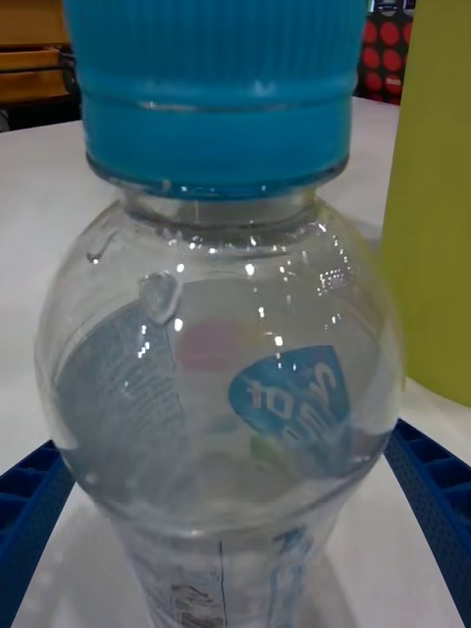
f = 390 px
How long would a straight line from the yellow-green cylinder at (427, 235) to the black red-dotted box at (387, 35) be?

Approximately 93.1cm

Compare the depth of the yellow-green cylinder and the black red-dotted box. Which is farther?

The black red-dotted box

